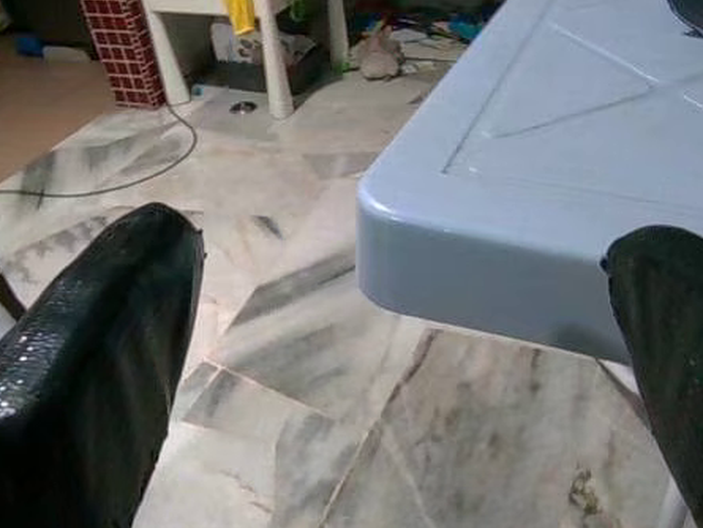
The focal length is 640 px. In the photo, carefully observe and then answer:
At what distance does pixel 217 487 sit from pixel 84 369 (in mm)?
1046

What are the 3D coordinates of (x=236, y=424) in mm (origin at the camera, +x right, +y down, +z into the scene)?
(-201, 276, 1121)

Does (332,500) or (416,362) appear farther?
(416,362)

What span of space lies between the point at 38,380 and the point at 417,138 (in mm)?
211

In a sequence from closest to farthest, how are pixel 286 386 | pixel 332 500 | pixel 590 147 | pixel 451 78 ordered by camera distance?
pixel 590 147 < pixel 451 78 < pixel 332 500 < pixel 286 386

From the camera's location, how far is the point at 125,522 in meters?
0.079

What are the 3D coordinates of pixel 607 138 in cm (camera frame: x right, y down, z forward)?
(9.7, -4.8, 23.9)

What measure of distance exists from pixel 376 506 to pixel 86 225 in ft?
3.503

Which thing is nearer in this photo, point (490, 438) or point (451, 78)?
point (451, 78)

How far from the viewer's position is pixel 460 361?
3.888 ft

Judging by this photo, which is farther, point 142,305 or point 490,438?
point 490,438

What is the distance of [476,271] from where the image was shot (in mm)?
225

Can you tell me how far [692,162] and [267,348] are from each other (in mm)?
1085

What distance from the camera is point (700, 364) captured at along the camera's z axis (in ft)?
0.260

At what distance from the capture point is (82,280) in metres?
0.073

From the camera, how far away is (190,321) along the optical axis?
100mm

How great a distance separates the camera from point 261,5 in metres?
1.803

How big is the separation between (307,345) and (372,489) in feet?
1.079

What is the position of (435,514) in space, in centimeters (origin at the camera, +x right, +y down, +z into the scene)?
(12.4, 37.2, 96.9)

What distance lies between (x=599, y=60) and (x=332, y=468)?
870 mm

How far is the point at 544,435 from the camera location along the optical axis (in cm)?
105.4

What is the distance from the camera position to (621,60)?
29.8cm

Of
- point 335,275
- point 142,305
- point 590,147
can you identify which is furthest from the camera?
point 335,275
